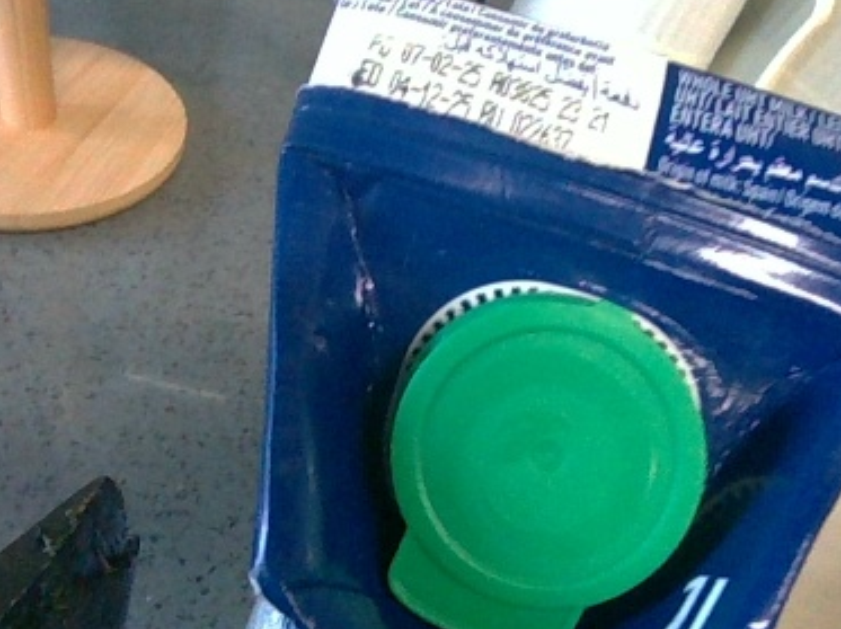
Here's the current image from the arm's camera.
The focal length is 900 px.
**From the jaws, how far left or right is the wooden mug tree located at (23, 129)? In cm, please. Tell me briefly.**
17 cm left, approximately.

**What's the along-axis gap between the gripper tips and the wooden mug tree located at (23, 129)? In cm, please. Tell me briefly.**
About 28 cm, forward only.

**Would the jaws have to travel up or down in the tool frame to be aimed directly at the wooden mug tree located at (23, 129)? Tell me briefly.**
It's down.

